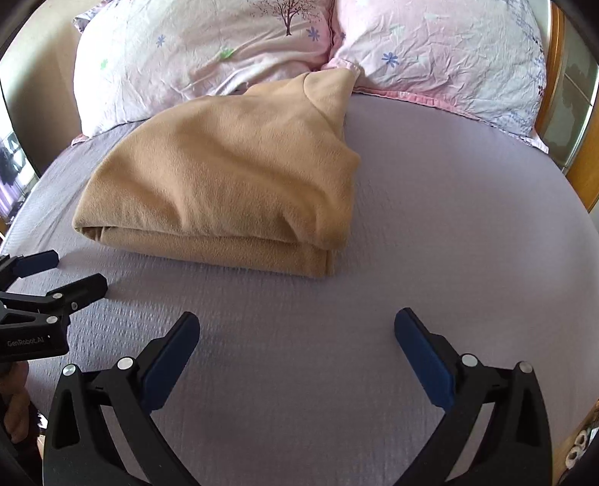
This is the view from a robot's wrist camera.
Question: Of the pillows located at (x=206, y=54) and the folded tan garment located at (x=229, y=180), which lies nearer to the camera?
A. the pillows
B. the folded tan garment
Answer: B

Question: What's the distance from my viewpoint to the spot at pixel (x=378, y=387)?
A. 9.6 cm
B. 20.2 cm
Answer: A

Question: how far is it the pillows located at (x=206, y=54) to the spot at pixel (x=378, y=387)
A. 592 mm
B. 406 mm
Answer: B

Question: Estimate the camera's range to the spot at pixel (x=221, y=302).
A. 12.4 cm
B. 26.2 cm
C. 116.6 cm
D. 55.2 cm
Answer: A

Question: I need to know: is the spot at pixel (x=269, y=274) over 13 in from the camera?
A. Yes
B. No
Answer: B

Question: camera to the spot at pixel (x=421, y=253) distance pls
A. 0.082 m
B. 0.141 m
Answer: B

